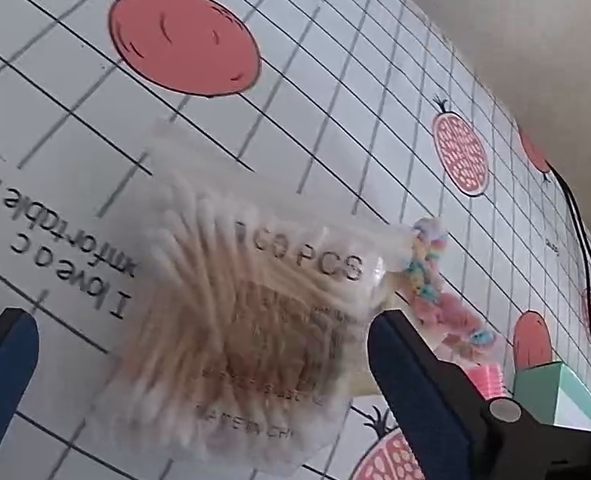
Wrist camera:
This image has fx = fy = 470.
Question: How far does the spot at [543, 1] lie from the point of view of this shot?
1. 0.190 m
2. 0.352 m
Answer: 2.

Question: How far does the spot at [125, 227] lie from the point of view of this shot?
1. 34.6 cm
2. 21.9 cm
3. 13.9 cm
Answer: 3.

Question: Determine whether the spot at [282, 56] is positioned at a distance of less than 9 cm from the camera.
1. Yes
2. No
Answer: 2.

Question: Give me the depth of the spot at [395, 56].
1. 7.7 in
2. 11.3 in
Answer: 2.

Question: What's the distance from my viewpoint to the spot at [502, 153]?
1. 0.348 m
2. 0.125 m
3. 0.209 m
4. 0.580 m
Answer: 1.

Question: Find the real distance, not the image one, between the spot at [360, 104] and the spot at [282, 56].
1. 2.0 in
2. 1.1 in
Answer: 1.

